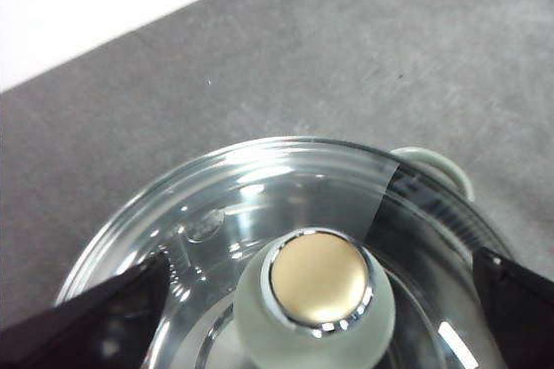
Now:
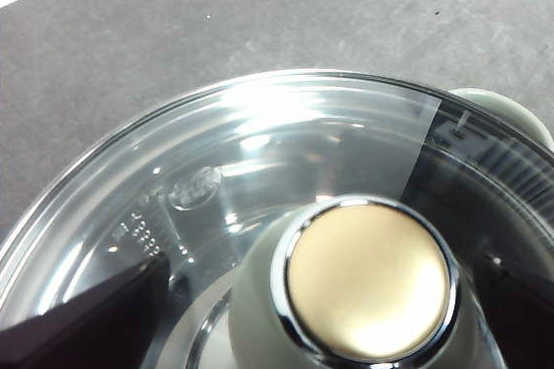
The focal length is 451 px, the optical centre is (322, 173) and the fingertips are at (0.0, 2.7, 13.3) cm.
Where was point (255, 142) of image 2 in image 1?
[251, 190]
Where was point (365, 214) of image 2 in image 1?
[319, 240]
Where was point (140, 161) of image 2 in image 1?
[170, 204]
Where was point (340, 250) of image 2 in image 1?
[303, 261]
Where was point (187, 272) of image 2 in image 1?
[200, 289]
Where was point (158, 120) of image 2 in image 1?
[183, 174]
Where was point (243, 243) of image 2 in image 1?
[242, 267]
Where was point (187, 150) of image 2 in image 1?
[202, 195]
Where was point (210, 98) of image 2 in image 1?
[218, 159]
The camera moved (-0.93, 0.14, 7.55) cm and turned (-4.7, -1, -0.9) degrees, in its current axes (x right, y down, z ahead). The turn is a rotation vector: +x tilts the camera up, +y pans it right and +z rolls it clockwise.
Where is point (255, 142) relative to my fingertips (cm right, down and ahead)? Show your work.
In image 1: (251, 190)
Lens distortion: small
Corrected for the turn = (251, 190) rotated by (4.7, 1, 0.9) degrees = (259, 152)
Disparity in y = 152 - 142 = 10 px
Pixels from centre = 152 - 173 = -21 px
Depth = (focal length * move down - pixels from centre * move ahead) / disparity = (451 * 0.14 - (-21) * 7.55) / 10 = (63.14 - (-158.55)) / 10 = 221.69 / 10 = 22.2 cm
Right of the camera = (x - centre x) * depth / focal length = (255 - 322) * 22.2 / 451 = -3.3 cm
Down from the camera = (y - centre y) * depth / focal length = (142 - 173) * 22.2 / 451 = -1.5 cm
Offset = (right, down, depth) - fingertips = (-3.3, -1.5, 22.2) - (0.0, 2.7, 13.3) = (-3.3, -4.2, 8.9) cm
Between the fingers? no
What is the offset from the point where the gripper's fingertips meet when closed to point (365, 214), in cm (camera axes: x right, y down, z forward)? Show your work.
In image 1: (319, 240)
Lens distortion: small
Corrected for the turn = (319, 240) rotated by (4.7, 1, 0.9) degrees = (326, 203)
Disparity in x = 326 - 365 = -39 px
Pixels from centre = 326 - 322 = 4 px
Depth = (focal length * move right - pixels from centre * move ahead) / disparity = (451 * (-0.93) - 4 * 7.55) / (-39) = (-419.43 - 30.2) / (-39) = -449.63 / (-39) = 11.5 cm
Right of the camera = (x - centre x) * depth / focal length = (365 - 322) * 11.5 / 451 = 1.1 cm
Down from the camera = (y - centre y) * depth / focal length = (214 - 173) * 11.5 / 451 = 1.0 cm
Offset = (right, down, depth) - fingertips = (1.1, 1.0, 11.5) - (0.0, 2.7, 13.3) = (1.1, -1.7, -1.8) cm
Between the fingers? no
